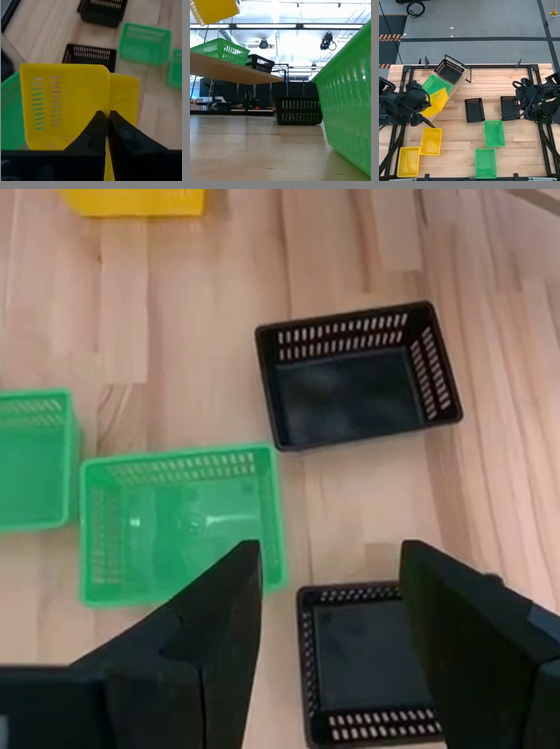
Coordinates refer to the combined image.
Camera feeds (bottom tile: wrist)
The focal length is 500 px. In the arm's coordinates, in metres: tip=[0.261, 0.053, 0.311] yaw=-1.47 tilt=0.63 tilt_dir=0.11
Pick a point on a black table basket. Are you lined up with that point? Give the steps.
Black table basket: at (364, 654)
Where the gripper would land, going straight down: (305, 597)
Gap right in the image ≈ 0.050 m
Gap up in the image ≈ -0.044 m
Image right, in the arm's axes = (cos(yaw), sin(yaw)) = (cos(-1.47), sin(-1.47)) = (0.101, -0.995)
Image up, in the arm's axes = (-sin(yaw), cos(yaw)) = (0.995, 0.101)
Move = gap right × image right + gap up × image up = 0.050 × (0.101, -0.995) + (-0.044) × (0.995, 0.101) = (-0.039, -0.054) m
Goal = tip + move = (0.261, 0.053) + (-0.039, -0.054) = (0.222, -0.001) m
Length of the move = √((-0.039)² + (-0.054)²) = 0.067 m
Lined up (within 0.02 m)? 0.067 ≥ 0.02, so no
